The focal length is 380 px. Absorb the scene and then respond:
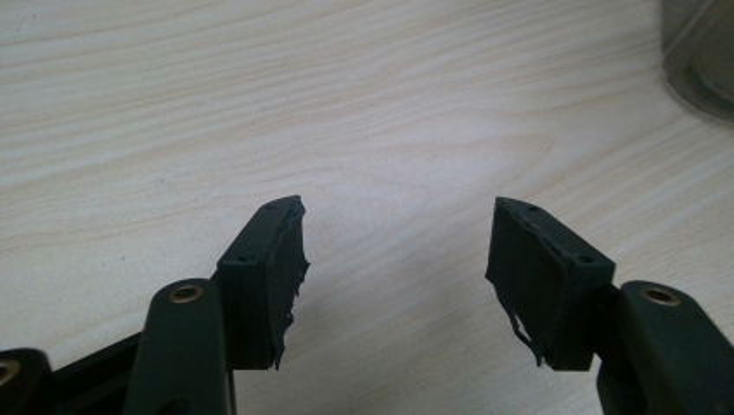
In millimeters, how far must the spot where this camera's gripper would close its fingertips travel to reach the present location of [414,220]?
21

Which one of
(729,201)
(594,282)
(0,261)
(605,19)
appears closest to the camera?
(594,282)

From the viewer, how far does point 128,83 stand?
0.16m

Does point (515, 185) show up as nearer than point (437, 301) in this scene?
No

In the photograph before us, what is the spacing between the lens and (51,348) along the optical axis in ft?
0.35

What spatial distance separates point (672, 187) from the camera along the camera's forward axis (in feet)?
0.47

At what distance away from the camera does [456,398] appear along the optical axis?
0.349 ft

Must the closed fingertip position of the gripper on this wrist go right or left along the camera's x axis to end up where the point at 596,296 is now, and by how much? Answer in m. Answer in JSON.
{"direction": "right", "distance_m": 0.031}

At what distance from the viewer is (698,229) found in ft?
0.45

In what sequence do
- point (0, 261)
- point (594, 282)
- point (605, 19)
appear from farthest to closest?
point (605, 19)
point (0, 261)
point (594, 282)

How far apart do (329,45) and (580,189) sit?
12.4 centimetres

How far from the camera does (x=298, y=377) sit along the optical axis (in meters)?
0.11

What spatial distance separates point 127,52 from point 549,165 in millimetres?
187

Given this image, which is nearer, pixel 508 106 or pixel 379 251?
pixel 379 251

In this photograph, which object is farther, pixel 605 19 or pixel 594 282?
pixel 605 19

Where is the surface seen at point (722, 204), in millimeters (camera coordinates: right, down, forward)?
(135, -1, 142)

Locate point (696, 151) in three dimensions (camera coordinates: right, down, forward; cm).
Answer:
(13.6, -2.3, 15.4)

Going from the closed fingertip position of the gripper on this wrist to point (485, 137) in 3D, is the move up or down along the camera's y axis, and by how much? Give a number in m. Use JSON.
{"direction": "up", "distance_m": 0.036}

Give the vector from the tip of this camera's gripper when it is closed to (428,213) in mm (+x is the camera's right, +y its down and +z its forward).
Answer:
(12, -5, 21)

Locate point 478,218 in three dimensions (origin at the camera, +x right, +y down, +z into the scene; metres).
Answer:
(0.040, 0.004, 0.134)

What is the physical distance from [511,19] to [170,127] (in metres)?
0.17

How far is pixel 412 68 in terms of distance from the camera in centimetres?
16.9

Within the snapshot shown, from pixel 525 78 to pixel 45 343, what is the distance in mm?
201

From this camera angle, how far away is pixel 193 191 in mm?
134

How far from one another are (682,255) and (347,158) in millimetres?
125

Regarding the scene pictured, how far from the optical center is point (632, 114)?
16.2 centimetres
